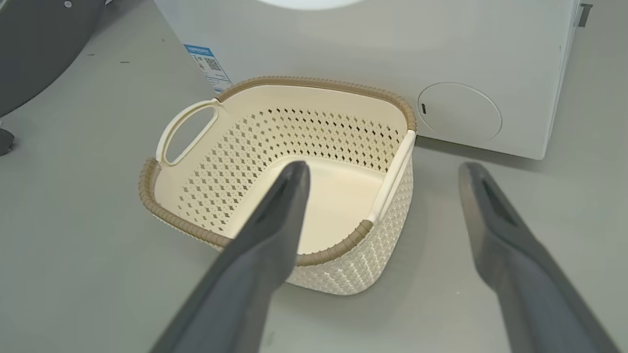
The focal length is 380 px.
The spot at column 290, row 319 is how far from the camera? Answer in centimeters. around 46.8 cm
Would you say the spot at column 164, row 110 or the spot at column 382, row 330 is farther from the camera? the spot at column 164, row 110
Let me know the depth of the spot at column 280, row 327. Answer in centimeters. around 46.5 cm
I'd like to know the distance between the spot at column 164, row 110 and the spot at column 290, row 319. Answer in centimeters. around 55.0 cm
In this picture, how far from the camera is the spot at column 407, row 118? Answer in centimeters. around 41.0 cm
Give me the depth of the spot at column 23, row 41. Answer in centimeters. around 45.0 cm
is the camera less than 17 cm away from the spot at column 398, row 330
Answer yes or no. no
